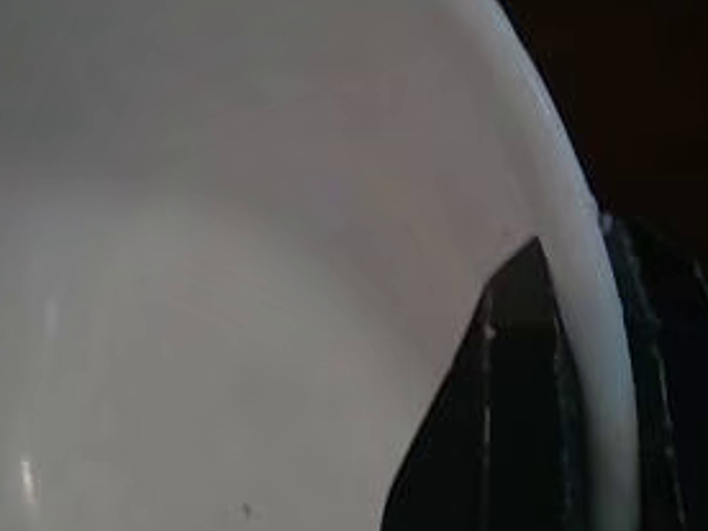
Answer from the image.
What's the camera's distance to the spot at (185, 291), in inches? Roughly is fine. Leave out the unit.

6

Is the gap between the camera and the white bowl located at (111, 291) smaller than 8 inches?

Yes

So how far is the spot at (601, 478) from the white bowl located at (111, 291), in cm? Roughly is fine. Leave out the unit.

9

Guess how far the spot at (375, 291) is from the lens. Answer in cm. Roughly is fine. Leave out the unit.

13

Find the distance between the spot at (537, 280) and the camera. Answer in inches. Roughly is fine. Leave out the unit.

3

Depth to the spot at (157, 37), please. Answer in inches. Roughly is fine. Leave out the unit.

5

